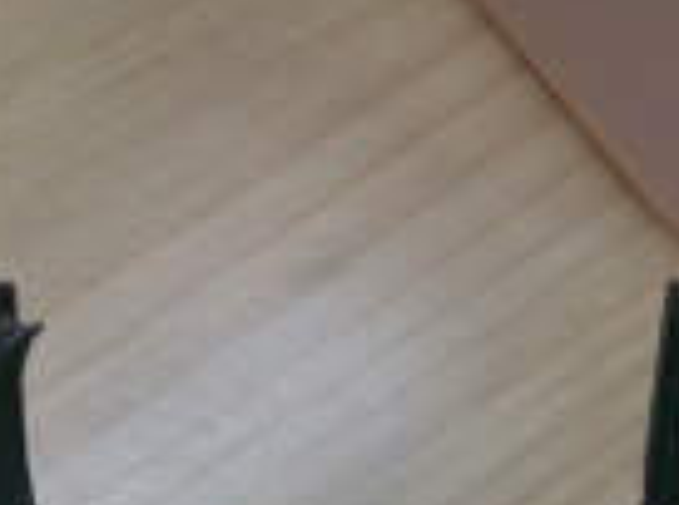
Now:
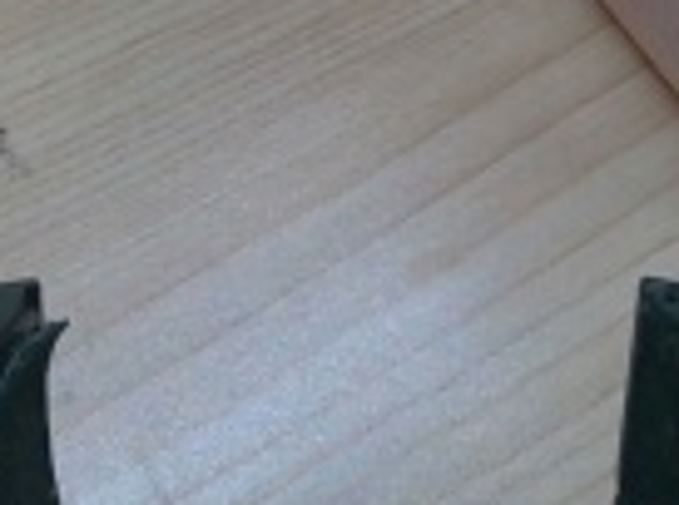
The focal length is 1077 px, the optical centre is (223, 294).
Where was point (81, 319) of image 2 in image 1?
out of view
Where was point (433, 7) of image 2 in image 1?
[315, 17]
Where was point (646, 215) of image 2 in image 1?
[528, 216]
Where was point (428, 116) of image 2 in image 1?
[310, 126]
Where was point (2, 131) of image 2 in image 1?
out of view
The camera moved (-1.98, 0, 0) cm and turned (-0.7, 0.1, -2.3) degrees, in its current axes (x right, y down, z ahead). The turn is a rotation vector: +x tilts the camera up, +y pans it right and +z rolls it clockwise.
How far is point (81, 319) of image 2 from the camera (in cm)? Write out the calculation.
Match in image 1: out of view, so can't triangulate
Depth by eye ≈ 17.6 cm
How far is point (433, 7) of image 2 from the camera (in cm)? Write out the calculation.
Match in image 1: (315, 17)
Lens distortion: small
With the camera's turn undone = (315, 17) rotated by (0.7, -0.1, 2.3) degrees = (325, 7)
Parallax in x = 325 − 433 = -108 px
Pixels from centre = 325 − 223 = 102 px
Depth = (focal length × move right − pixels from centre × move ahead) / parallax = (1077 × (-1.98) − 102 × 0) / (-108) = (-2132.46 − 0) / (-108) = -2132.46 / (-108) = 19.7 cm
